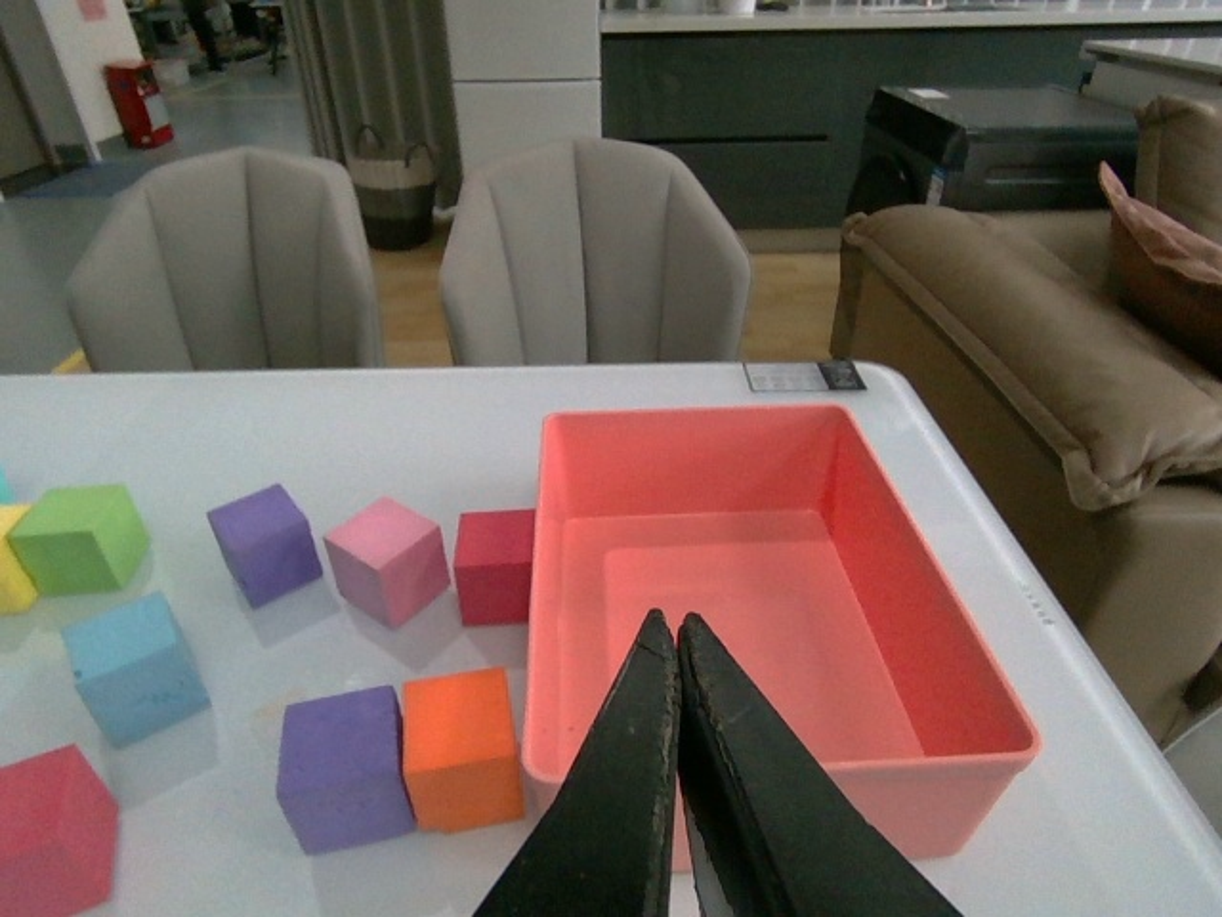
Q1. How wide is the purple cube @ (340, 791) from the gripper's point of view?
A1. 6.0 centimetres

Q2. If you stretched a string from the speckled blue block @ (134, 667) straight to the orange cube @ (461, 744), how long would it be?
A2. 20.9 centimetres

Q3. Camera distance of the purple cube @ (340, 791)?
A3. 38.2 centimetres

